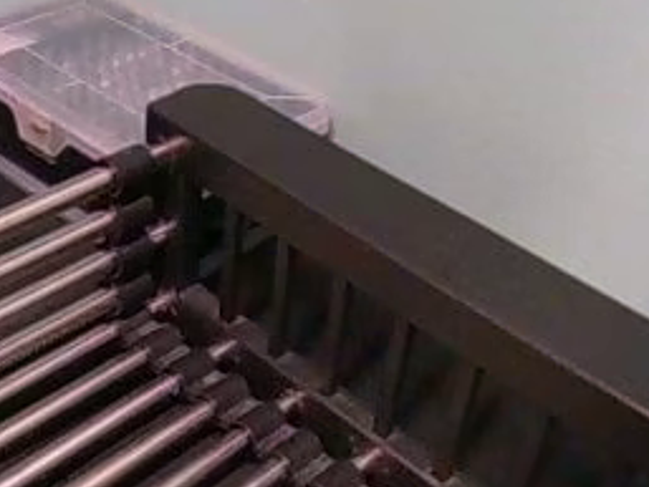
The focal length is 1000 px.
Would you say the spot at (x=635, y=84) sits under 8 inches away from the camera? (yes/no)
No
Would you say the spot at (x=587, y=341) sits under 4 inches away from the camera? (yes/no)
No
Would you say the spot at (x=402, y=296) sits under 20 inches away from the camera? (yes/no)
Yes
